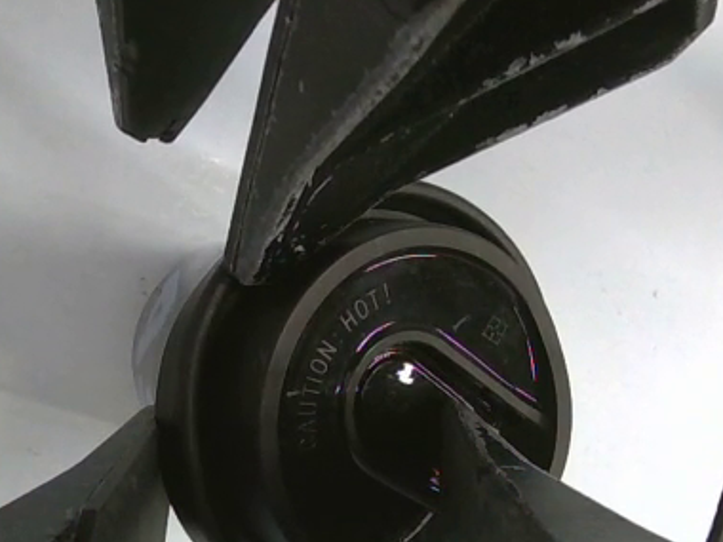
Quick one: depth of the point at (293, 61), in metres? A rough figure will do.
The distance between the lens and the point at (293, 61) is 0.08 m.

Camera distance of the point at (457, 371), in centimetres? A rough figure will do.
The depth of the point at (457, 371) is 14 cm.

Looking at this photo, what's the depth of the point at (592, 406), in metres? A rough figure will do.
From where the picture was taken, the point at (592, 406) is about 0.31 m away.

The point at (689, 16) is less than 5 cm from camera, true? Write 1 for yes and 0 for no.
0

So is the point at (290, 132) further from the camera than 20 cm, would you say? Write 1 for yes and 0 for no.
0

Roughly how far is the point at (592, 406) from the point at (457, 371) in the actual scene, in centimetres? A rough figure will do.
The Euclidean distance from the point at (592, 406) to the point at (457, 371) measures 18 cm.

